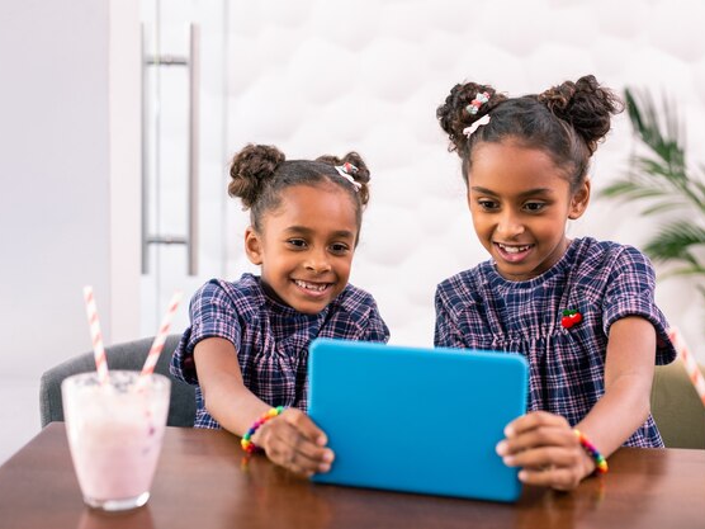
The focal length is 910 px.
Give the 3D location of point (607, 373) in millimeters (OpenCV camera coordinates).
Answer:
(389, 166, 1375)

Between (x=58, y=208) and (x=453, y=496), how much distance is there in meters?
1.87

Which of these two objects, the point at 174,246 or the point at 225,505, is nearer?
the point at 225,505

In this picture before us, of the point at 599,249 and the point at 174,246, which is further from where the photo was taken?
the point at 174,246

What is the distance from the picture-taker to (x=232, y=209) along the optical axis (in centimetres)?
356

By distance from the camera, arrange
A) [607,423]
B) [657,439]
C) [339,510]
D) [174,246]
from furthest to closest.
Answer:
[174,246]
[657,439]
[607,423]
[339,510]

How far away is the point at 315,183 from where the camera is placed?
1.67m

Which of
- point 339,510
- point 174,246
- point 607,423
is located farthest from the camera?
point 174,246

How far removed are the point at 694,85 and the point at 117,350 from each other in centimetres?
256

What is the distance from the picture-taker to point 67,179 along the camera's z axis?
2535 mm

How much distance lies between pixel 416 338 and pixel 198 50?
1.46 m

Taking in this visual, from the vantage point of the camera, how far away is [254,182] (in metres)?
1.77

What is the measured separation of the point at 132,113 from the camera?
2577 millimetres

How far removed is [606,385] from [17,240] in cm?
180

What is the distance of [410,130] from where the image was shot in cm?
347

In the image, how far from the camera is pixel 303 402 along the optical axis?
5.41 feet

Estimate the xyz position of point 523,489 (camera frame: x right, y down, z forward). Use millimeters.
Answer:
(187, 246, 992)

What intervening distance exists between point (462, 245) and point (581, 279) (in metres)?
1.88

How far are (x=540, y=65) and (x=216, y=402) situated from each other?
2465mm

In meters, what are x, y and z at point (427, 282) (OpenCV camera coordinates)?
(0.29, 0.07, 3.53)

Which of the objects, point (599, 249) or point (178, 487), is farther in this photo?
point (599, 249)

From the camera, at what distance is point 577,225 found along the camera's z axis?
3394mm

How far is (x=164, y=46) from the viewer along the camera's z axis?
3.10 meters
